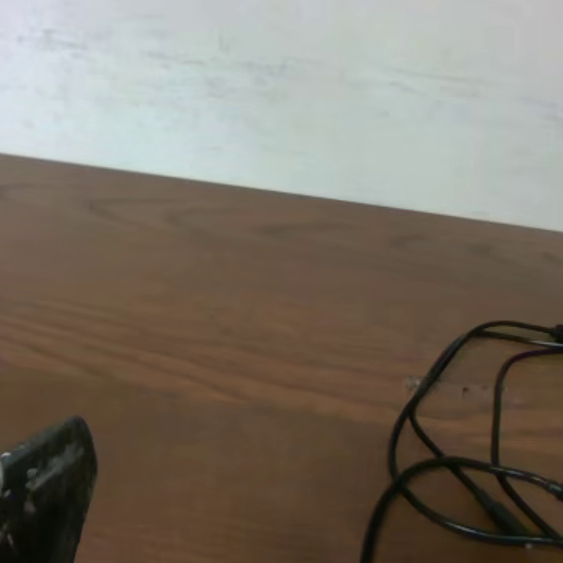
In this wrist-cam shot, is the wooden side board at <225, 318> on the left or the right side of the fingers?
It's left for the wooden side board at <225, 318>.
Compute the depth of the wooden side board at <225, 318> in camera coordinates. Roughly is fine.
395mm from the camera.
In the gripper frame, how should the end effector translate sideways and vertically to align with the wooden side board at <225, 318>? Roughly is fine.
Move 86mm left and 120mm down.
